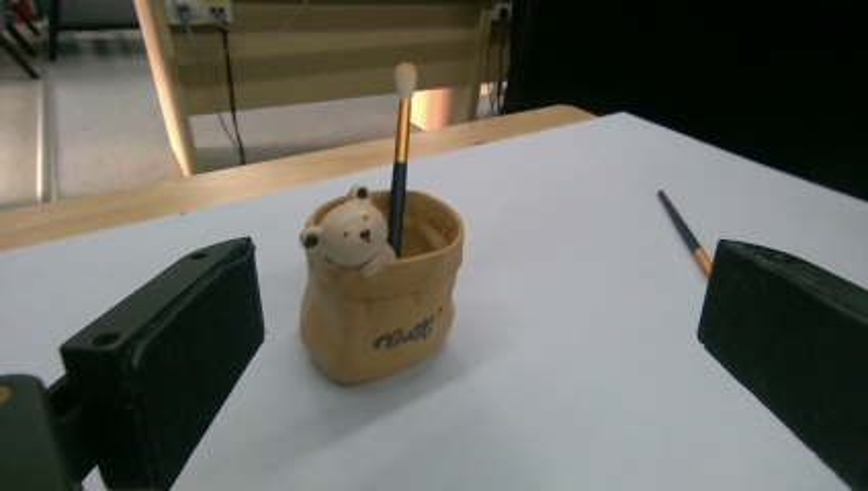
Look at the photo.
The pot has a width of 7 centimetres.
The distance from the camera to the pot is 20 centimetres.
